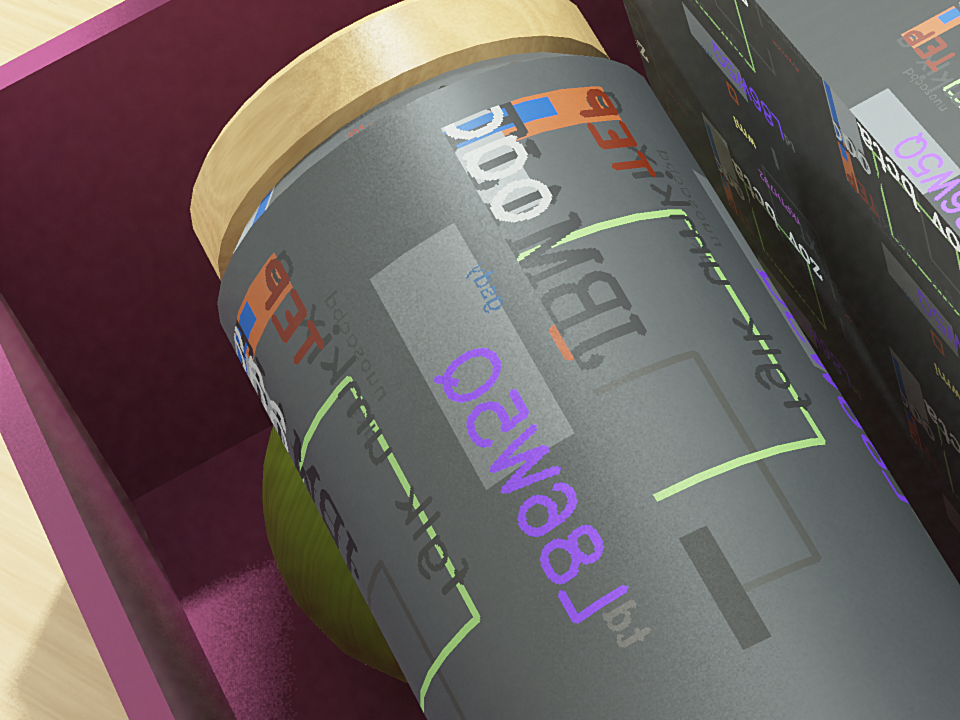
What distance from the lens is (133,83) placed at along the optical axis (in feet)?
1.714

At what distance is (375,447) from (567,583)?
0.131 ft

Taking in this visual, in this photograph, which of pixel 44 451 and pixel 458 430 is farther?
pixel 44 451

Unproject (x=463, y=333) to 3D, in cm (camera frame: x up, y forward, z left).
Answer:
(0.4, 40.9, 0.2)

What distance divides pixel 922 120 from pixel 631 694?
0.093 meters

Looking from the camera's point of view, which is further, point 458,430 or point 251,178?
point 251,178

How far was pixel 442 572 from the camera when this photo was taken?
0.407m

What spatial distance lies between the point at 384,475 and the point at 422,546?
0.042 ft

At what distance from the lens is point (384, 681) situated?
549mm

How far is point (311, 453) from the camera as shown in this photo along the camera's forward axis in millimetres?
430

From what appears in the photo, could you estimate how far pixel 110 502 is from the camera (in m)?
0.529

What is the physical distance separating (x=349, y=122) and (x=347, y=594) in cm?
10.5

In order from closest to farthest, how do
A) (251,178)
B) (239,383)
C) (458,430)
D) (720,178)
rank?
(458,430) → (251,178) → (720,178) → (239,383)

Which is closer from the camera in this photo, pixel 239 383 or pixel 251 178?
pixel 251 178

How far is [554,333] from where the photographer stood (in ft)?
1.332

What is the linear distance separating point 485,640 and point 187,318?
184 mm

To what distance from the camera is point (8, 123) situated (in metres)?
0.516

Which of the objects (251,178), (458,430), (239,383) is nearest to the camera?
(458,430)

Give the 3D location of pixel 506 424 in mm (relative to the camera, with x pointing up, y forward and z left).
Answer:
(-9, 403, -4)

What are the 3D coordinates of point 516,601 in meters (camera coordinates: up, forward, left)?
(-0.035, 0.398, -0.005)

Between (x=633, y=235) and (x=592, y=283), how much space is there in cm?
1.2

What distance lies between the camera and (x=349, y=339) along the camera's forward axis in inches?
16.47

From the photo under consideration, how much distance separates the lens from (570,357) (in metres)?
0.404
